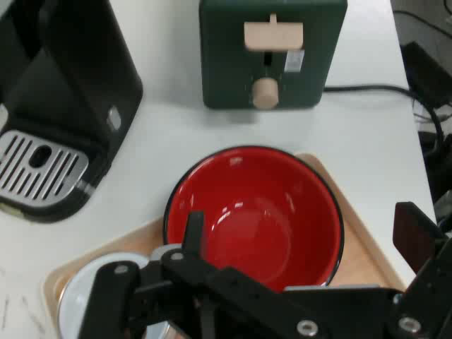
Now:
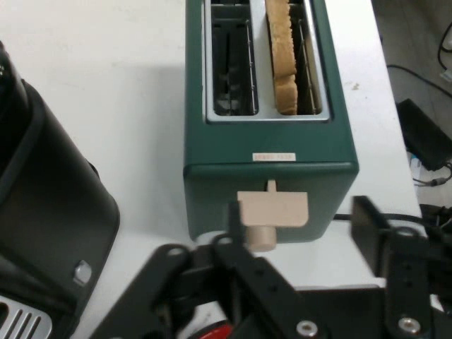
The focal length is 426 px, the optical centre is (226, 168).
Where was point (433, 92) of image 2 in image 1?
[439, 36]
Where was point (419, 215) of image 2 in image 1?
[407, 88]
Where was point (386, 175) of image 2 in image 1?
[379, 57]
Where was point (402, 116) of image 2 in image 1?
[407, 57]
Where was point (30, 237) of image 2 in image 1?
[74, 54]
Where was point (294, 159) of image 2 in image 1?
out of view
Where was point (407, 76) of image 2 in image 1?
[414, 21]
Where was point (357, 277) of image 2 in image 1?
[349, 136]
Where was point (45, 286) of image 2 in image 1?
[84, 116]
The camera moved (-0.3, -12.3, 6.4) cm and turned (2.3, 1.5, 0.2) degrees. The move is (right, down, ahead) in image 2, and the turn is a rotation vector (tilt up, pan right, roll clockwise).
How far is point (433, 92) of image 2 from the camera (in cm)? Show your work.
Same point in image 1: (439, 36)
Lens distortion: small
With the camera's turn undone = (439, 36) rotated by (-2.3, -1.5, -0.2) degrees = (422, 55)
Disparity in y = 55 − 92 = -37 px
Pixels from centre = 55 − 168 = -113 px
Depth = (focal length × move down − pixels from centre × move ahead) / disparity = (426 × (-12.3) − (-113) × 6.4) / (-37) = (-5239.8 − (-723.2)) / (-37) = -4516.6 / (-37) = 122.1 cm
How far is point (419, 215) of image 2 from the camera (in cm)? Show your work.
Same point in image 1: (407, 88)
Lens distortion: small
With the camera's turn undone = (407, 88) rotated by (-2.3, -1.5, -0.2) degrees = (393, 106)
Disparity in y = 106 − 215 = -109 px
Pixels from centre = 106 − 168 = -62 px
Depth = (focal length × move down − pixels from centre × move ahead) / disparity = (426 × (-12.3) − (-62) × 6.4) / (-109) = (-5239.8 − (-396.8)) / (-109) = -4843 / (-109) = 44.4 cm
